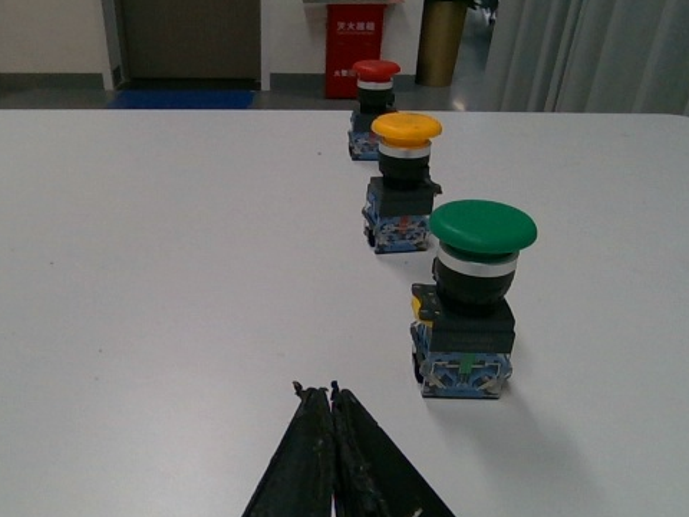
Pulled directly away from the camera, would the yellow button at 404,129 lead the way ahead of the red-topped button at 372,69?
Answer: no
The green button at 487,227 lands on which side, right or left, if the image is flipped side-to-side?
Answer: left
